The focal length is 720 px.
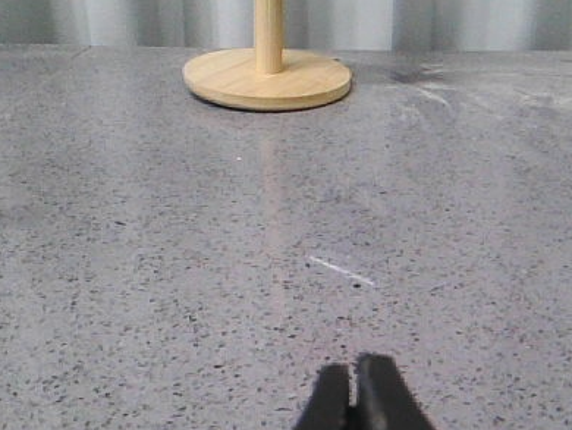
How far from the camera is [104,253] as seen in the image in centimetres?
32.6

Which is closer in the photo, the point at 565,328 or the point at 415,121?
the point at 565,328

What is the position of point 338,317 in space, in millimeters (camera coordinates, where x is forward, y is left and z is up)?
(272, -20, -39)

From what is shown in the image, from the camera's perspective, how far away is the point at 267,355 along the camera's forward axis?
253 millimetres

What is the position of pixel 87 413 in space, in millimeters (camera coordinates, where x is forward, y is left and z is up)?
(231, 61, -61)

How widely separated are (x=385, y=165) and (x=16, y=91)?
0.298 m

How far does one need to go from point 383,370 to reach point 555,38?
63.1cm

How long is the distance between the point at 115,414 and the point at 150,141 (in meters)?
0.251

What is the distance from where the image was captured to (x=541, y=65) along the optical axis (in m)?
0.609

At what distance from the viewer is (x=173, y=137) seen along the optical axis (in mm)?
461

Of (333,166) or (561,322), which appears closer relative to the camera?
(561,322)

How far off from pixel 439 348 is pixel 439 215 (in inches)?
4.36

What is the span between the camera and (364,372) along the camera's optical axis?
4.23 inches

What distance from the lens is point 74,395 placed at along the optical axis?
239 mm

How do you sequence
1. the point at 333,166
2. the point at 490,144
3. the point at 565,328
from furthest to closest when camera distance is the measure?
the point at 490,144, the point at 333,166, the point at 565,328

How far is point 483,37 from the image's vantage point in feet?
2.175

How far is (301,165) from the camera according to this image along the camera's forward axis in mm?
413

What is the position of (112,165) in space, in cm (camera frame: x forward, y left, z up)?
(42.1, 9.8, 2.8)

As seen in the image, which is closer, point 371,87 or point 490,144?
point 490,144

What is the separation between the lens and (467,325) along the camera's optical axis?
265mm

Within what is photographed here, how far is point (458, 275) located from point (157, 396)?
13.4 cm

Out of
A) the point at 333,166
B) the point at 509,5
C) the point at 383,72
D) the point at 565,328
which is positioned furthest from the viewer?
the point at 509,5

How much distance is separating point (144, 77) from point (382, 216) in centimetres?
30.6
